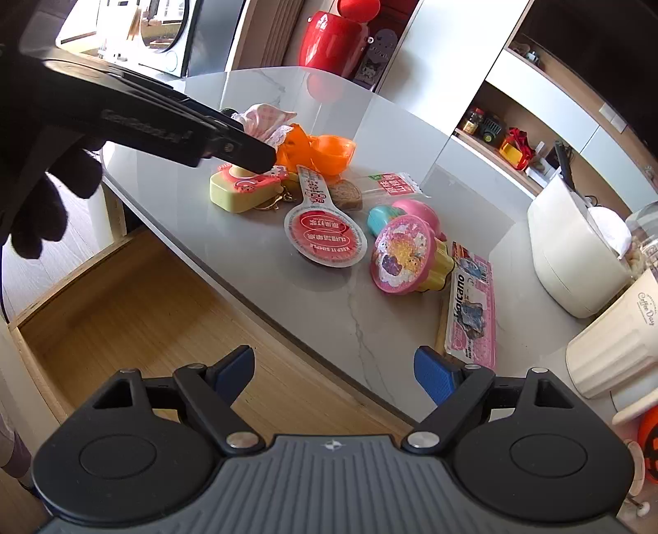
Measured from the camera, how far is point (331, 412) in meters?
0.305

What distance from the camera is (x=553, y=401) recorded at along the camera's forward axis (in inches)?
2.54

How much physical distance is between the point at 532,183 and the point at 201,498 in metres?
1.711

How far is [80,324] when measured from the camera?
0.251 m

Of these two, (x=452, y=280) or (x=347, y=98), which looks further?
(x=347, y=98)

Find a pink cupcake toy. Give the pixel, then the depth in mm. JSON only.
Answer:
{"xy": [405, 259], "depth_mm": 198}

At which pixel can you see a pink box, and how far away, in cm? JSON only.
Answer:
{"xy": [471, 304], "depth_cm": 20.6}

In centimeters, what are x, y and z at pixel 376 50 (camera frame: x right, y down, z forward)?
(23.4, -125.3, 133.2)

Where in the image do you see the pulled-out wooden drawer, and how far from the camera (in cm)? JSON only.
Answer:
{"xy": [144, 321], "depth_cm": 29.3}

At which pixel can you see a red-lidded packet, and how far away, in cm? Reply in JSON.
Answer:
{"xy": [325, 238], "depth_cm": 20.7}

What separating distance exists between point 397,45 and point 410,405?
1.599 metres

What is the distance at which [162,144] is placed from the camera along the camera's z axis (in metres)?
0.113

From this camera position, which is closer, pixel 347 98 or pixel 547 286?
pixel 547 286

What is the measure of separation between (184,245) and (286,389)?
0.191m

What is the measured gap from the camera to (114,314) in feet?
0.915

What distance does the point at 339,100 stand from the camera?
472mm

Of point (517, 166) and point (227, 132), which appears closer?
point (227, 132)

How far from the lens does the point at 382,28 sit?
1263mm

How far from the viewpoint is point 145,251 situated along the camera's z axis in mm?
326

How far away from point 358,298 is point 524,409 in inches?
5.99

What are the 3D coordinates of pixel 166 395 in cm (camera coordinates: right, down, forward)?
(-4.8, 3.4, 7.3)

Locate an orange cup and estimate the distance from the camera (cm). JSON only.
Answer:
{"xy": [329, 154], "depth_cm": 25.8}
